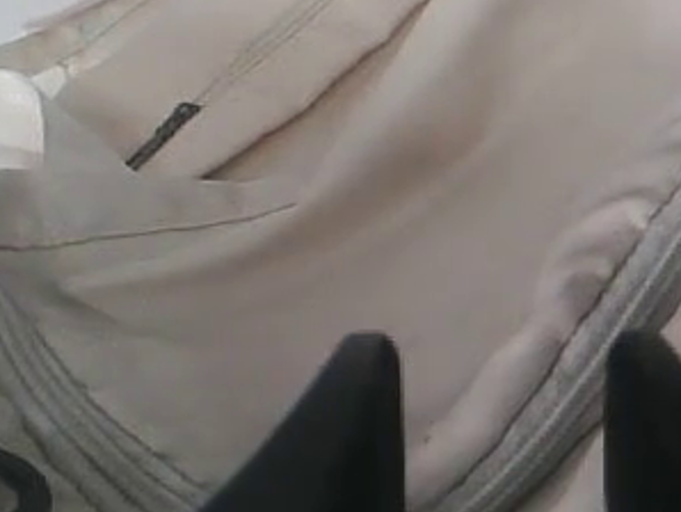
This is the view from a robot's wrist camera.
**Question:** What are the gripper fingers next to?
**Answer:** The gripper fingers are next to an open fabric item with zipped edges.

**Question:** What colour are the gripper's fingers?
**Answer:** Black.

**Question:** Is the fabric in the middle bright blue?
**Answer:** No, it's beige.

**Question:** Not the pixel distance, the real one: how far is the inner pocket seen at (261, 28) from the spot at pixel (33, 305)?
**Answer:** 197 millimeters

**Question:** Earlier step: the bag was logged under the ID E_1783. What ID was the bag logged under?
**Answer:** The bag was logged under the ID E_1783.

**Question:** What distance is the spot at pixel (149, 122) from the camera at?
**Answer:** 490 millimeters

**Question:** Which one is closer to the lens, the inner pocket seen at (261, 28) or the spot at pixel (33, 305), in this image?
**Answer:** the spot at pixel (33, 305)

